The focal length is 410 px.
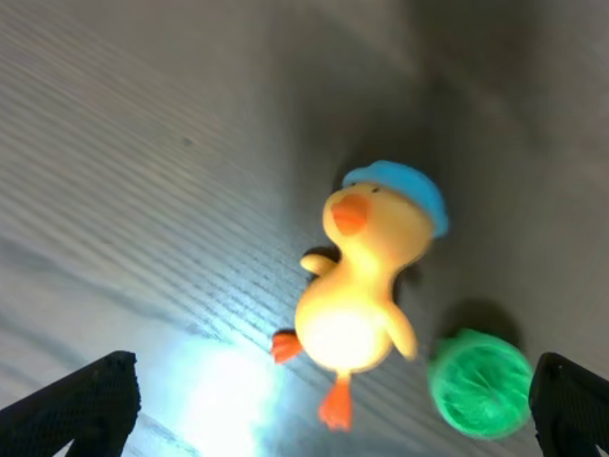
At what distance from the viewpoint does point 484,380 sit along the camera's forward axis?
0.20 metres

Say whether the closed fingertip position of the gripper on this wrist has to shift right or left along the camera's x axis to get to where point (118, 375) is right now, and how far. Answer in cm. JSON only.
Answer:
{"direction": "left", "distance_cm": 4.5}

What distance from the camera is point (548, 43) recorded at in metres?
0.22

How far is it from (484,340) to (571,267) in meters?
0.07

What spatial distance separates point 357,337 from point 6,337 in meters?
0.20

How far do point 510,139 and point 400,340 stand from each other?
0.431 ft

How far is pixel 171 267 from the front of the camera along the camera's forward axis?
23.5cm

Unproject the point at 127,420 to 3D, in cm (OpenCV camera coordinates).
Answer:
(-4.0, 4.3, 9.5)

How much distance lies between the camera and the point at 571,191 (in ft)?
0.74

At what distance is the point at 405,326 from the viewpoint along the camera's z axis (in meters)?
0.18

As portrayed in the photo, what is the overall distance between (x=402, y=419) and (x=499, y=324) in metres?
0.08

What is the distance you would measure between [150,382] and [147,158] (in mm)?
127

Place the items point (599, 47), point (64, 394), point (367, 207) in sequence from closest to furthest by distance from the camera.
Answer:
point (64, 394) < point (367, 207) < point (599, 47)

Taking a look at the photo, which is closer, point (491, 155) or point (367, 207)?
point (367, 207)

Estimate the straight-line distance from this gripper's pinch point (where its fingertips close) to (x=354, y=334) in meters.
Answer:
0.10

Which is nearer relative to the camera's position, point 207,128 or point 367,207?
point 367,207

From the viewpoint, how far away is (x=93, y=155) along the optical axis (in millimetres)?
234

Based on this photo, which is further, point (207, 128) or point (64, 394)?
point (207, 128)

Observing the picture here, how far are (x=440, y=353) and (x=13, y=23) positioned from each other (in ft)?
0.96

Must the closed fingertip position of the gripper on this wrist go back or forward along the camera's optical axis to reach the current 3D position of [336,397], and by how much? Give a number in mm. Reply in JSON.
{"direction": "forward", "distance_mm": 101}

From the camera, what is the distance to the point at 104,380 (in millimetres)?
86

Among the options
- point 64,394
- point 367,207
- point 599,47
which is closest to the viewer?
point 64,394

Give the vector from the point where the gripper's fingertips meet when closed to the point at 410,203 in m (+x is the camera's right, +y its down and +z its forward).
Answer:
(0.043, -0.045, 0.088)

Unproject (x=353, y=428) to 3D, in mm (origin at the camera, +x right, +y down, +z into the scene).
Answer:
(29, 116, 236)

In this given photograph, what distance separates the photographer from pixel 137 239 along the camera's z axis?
0.772 ft

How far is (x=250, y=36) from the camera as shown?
228 millimetres

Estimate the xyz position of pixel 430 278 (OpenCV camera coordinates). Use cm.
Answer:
(7.2, 2.9, 23.0)
